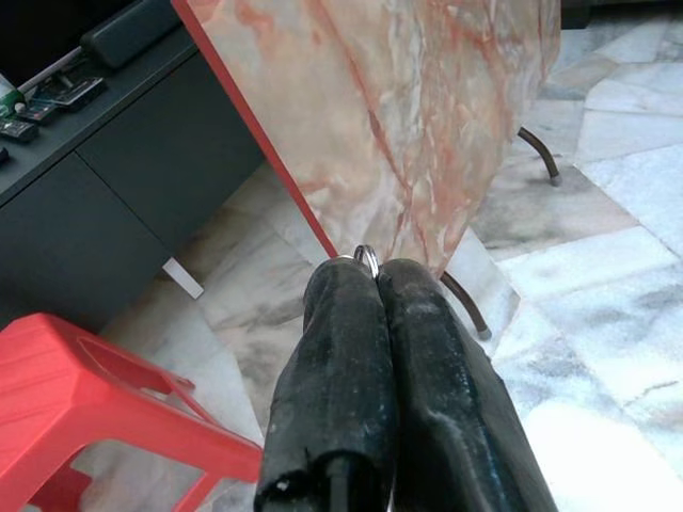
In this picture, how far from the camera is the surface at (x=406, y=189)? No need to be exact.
around 57 cm
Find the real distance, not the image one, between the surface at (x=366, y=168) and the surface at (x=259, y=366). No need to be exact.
around 67 cm
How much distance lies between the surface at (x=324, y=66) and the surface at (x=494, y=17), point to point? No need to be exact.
around 42 cm
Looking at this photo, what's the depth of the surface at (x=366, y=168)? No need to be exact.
around 49 cm
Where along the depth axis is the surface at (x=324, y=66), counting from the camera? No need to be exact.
around 41 cm
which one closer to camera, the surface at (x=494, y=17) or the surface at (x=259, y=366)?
the surface at (x=494, y=17)
